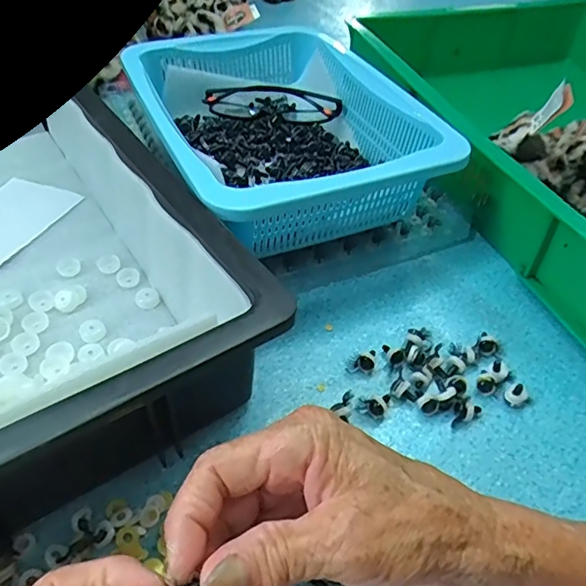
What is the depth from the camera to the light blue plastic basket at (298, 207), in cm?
47.0
